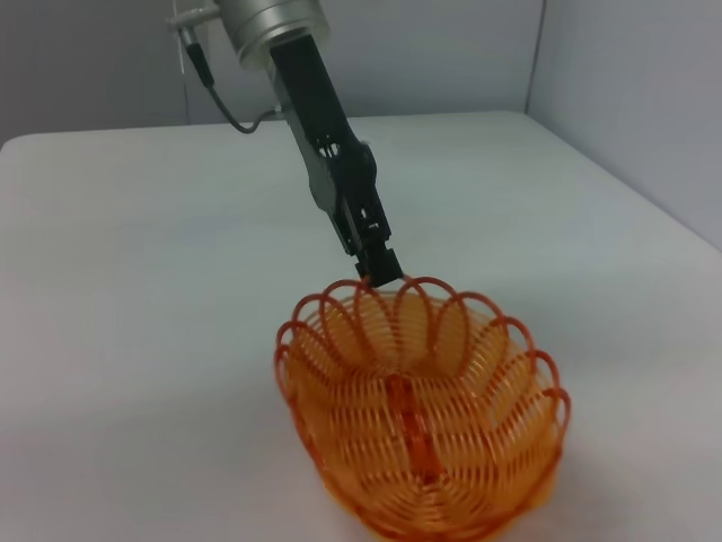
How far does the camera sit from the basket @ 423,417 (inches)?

14.5 in

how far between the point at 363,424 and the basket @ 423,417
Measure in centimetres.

3.3 cm

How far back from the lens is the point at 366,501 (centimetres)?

31.9 cm

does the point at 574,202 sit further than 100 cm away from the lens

no

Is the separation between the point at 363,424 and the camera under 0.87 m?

yes

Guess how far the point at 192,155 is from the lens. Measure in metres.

0.700 m

